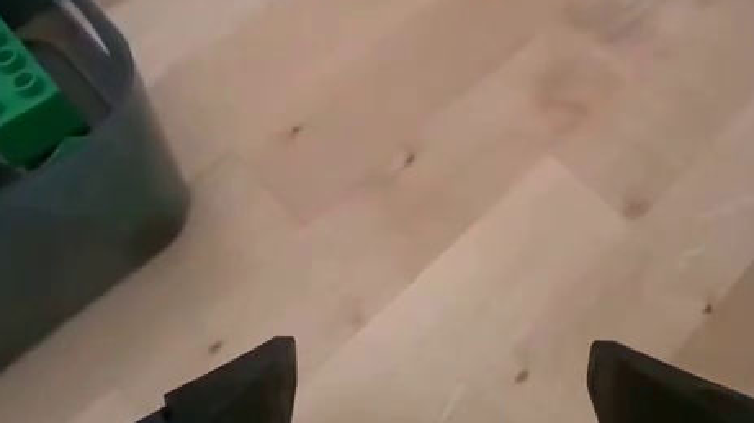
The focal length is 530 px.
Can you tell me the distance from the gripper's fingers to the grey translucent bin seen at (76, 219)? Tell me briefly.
12.2 cm in a straight line.

